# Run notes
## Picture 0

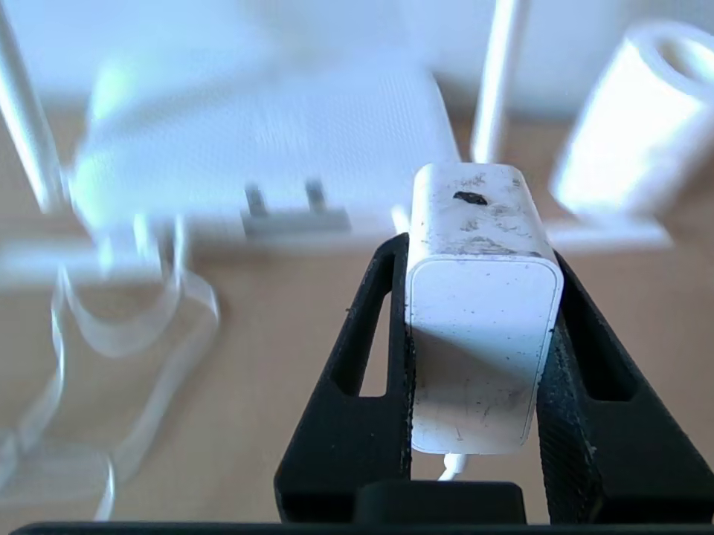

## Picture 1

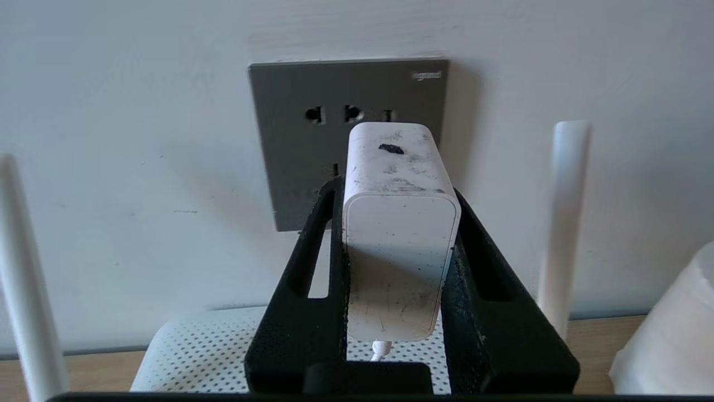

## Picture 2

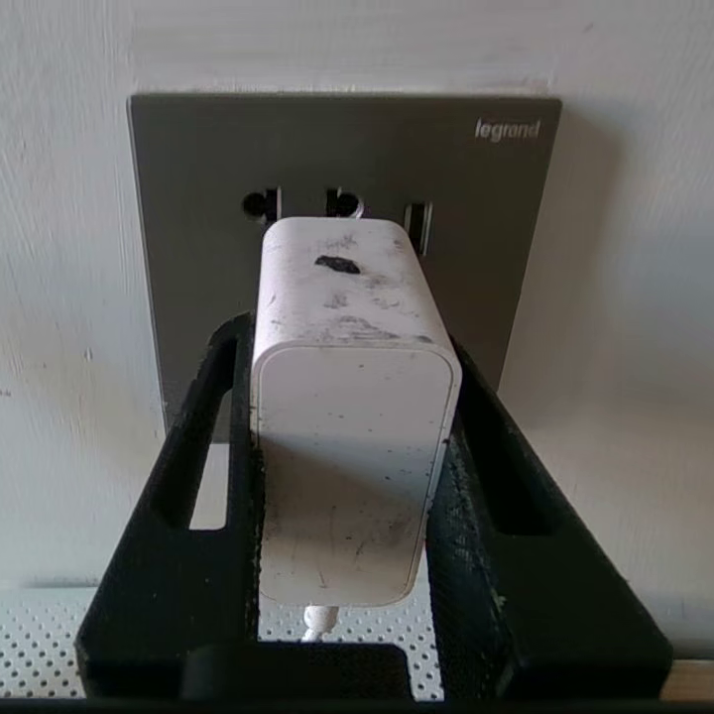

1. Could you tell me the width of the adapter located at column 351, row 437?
approx. 1.2 in
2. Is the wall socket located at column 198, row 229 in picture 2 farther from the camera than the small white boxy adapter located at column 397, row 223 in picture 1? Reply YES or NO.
YES
